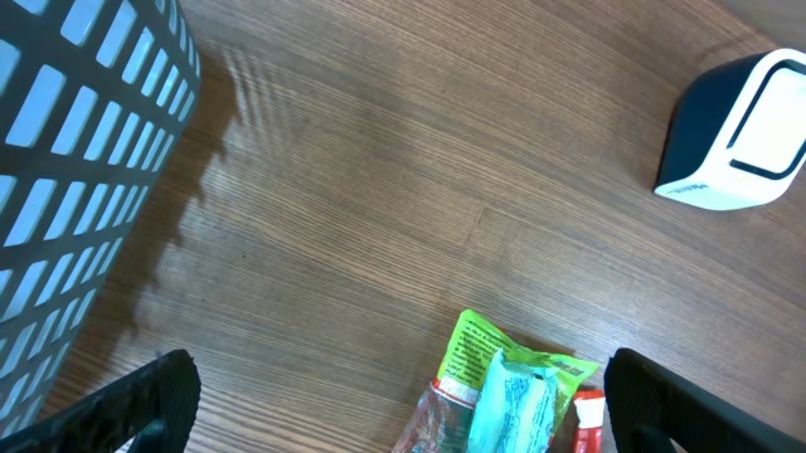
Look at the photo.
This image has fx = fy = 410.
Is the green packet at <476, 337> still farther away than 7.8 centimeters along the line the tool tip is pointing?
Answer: yep
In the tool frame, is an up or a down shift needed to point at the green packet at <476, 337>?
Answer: It's down.
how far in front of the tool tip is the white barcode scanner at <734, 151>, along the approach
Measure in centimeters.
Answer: About 24.7 centimeters along the axis.
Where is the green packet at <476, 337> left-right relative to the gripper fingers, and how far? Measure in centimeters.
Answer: My estimate is 5.9 centimeters right.
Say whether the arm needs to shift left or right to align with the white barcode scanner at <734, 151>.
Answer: Easy: right.
